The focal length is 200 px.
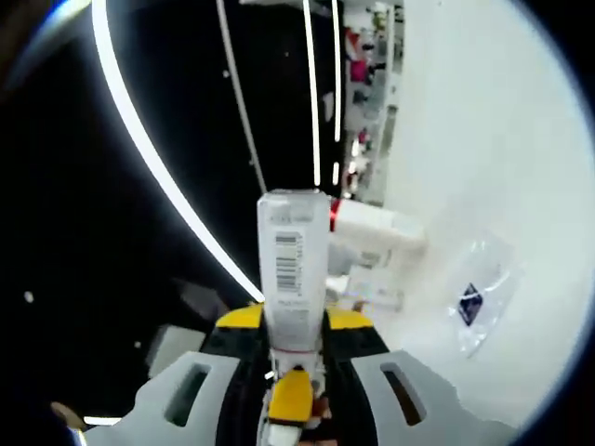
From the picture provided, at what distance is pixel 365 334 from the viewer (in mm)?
73

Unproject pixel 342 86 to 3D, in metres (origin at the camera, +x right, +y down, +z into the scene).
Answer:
(1.127, -3.230, 3.813)

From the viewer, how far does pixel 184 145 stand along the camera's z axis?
6.455 feet

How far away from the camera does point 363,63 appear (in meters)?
2.816

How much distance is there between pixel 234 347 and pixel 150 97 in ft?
7.630

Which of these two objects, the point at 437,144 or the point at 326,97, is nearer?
the point at 437,144

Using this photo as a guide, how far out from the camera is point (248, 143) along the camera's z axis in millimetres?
2680

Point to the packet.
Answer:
(476, 302)

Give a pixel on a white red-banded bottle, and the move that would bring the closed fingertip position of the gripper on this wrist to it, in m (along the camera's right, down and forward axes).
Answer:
(376,232), offset (0.084, -0.043, 0.089)

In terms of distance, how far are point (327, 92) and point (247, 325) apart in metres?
5.137

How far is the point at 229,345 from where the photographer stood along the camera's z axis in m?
0.066

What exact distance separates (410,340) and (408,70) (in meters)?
0.715

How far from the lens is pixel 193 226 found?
1.864 metres

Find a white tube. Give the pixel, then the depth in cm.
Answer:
[293, 255], 7.7 cm

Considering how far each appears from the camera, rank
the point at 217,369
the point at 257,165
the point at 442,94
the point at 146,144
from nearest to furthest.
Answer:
the point at 217,369, the point at 442,94, the point at 146,144, the point at 257,165

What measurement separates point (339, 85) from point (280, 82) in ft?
5.516

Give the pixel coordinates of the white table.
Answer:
(483, 139)

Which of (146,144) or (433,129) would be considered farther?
(146,144)

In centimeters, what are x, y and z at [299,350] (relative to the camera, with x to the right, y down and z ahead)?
(0.2, 6.8, 8.8)

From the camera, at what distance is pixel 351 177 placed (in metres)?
4.605

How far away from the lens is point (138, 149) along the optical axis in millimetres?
1138
